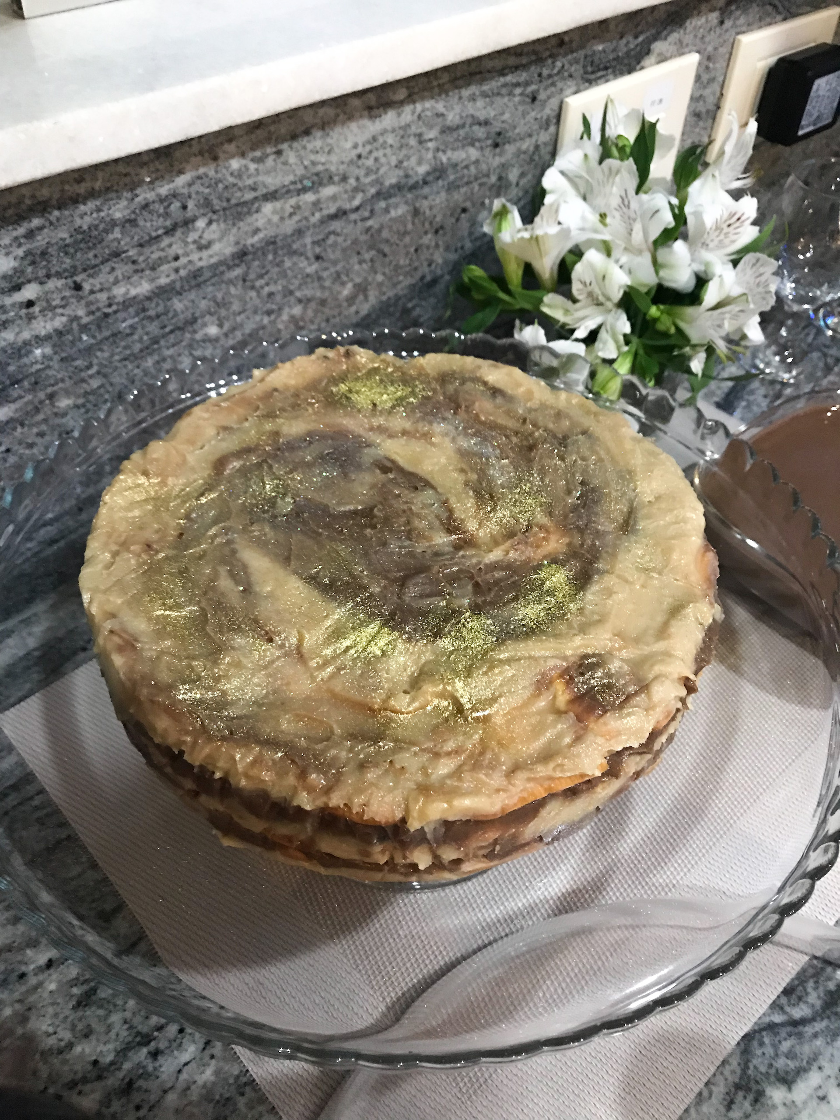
> Check the length of the white alstroemeria flower located at (717, 223). Report lengths in centimeters.
approximately 5.4 cm
> What would you say the width of the round layered cake is (centimeters)?
approximately 24.7 cm
> How wide is the green leaf located at (644, 150), for grasping purposes (centimeters)?
approximately 1.2 cm
> Would you mind estimating how wide the white flower bouquet is (centimeters)?
approximately 16.8 cm
